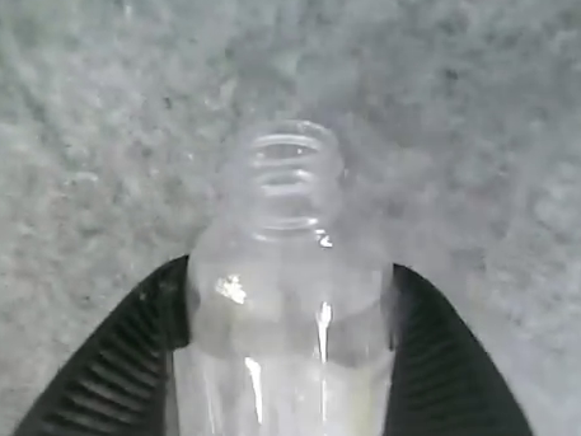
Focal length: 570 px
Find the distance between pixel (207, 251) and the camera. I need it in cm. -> 14.1 cm
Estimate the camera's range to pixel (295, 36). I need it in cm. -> 13.0 cm
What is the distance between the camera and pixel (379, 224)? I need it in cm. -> 15.2 cm
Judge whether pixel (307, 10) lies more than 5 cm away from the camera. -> Yes
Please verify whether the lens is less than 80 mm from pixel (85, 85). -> No
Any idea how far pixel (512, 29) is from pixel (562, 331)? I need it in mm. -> 89 mm
